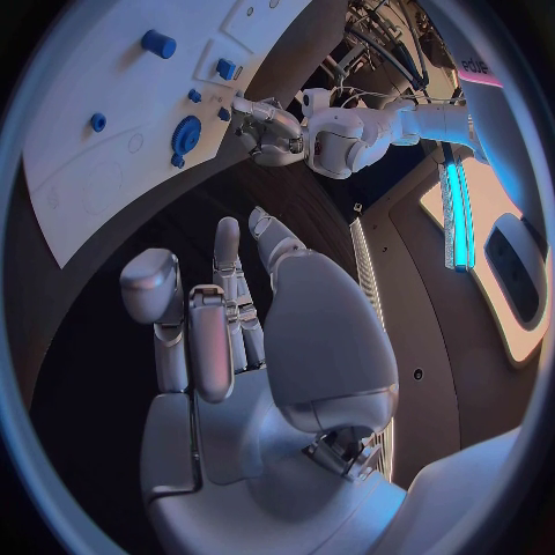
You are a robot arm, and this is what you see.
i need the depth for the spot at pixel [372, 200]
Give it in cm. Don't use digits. Two hundred fifty-five centimetres
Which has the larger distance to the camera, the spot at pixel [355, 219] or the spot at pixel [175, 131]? The spot at pixel [355, 219]
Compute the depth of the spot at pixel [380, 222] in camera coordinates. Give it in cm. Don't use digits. Two hundred seventeen centimetres
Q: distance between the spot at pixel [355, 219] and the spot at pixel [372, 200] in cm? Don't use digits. Forty-eight centimetres
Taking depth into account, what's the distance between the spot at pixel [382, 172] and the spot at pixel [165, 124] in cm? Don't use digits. Three hundred forty-five centimetres
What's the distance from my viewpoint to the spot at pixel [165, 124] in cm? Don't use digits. Fifteen centimetres
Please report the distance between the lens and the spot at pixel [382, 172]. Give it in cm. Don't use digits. Two hundred thirty-two centimetres
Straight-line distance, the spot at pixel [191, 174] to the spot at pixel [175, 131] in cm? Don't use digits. Sixteen centimetres
